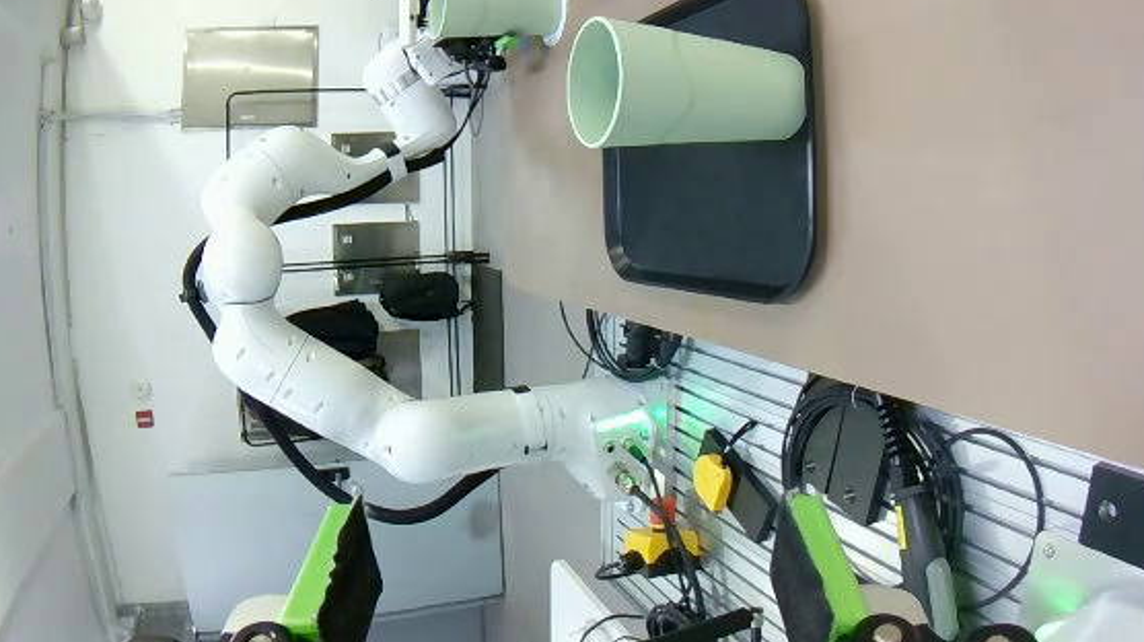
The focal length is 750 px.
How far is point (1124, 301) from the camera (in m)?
0.291
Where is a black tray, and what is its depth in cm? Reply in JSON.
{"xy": [702, 219], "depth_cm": 65.4}
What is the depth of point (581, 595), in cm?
121.0
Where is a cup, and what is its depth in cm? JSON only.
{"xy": [647, 85], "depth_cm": 44.6}
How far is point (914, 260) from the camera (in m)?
0.429
